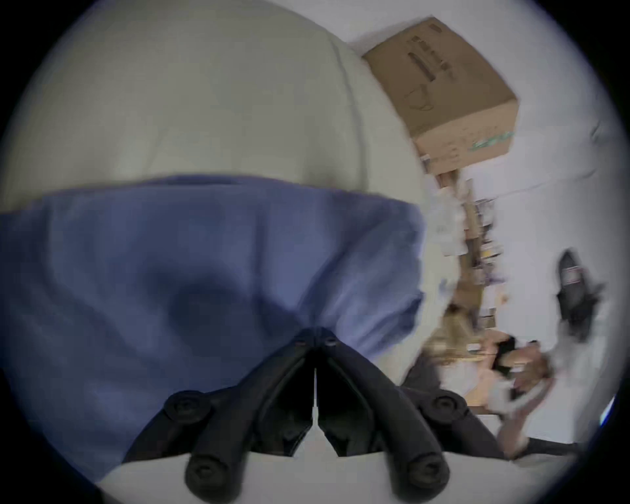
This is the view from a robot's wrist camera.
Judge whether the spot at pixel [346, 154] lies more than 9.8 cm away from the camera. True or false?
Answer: true
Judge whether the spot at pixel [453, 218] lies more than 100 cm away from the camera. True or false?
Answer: false
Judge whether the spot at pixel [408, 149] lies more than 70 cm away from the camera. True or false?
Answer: false
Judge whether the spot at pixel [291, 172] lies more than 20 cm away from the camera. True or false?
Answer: false
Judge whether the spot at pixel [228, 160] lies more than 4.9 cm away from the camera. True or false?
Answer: true
